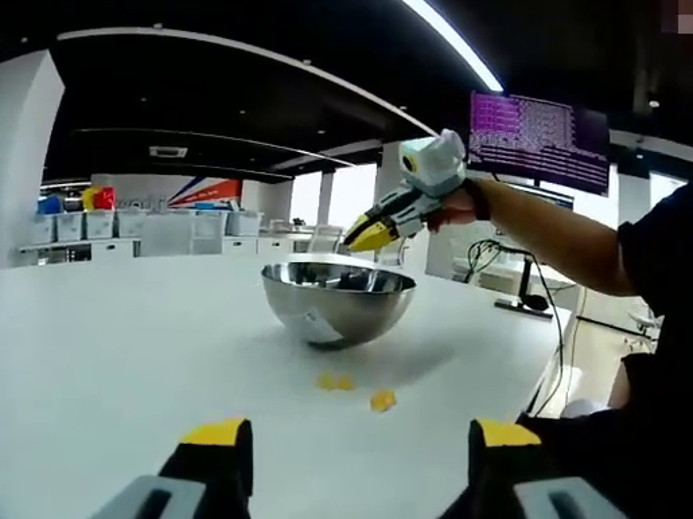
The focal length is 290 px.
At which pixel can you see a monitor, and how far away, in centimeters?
[538, 141], 84.7 centimeters

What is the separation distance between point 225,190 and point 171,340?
6783 mm

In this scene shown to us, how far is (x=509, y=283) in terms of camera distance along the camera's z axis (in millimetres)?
2143

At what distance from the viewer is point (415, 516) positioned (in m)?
0.107

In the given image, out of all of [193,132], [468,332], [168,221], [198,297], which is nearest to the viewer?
[468,332]

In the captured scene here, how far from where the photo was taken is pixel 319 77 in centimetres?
300.7

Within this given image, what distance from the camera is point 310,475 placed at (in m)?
0.139

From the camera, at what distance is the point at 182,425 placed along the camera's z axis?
0.162 m

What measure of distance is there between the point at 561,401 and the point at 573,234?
6.305ft

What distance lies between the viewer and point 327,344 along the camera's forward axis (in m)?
0.310

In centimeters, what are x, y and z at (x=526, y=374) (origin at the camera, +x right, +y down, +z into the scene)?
(23.1, 14.2, 28.8)

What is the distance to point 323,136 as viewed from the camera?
16.561 feet

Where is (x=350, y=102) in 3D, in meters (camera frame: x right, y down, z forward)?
(0.030, -2.284, 3.687)

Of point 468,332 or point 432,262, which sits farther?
point 432,262

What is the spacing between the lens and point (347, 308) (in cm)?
27.7

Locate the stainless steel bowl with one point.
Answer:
(335, 299)

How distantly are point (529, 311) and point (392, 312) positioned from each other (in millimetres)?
522

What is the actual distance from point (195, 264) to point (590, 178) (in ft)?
4.851

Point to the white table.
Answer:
(84, 363)

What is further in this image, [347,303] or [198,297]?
[198,297]
